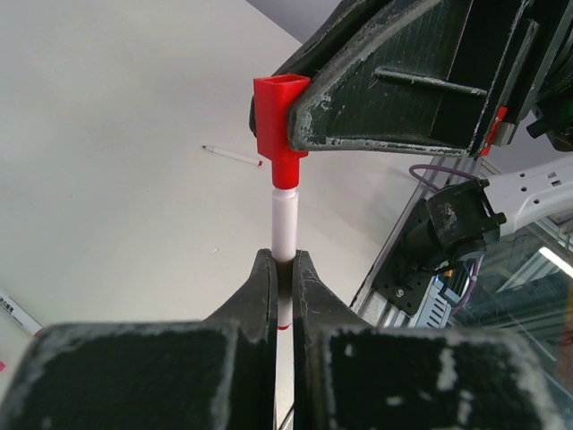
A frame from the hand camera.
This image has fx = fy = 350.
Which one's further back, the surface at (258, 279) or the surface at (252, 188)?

The surface at (252, 188).

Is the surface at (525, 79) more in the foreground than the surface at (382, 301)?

Yes.

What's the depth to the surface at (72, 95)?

About 0.461 m.

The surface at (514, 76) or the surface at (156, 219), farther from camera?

The surface at (156, 219).

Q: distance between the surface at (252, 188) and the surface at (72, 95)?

About 0.270 m.

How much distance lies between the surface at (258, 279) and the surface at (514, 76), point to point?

About 0.118 m.

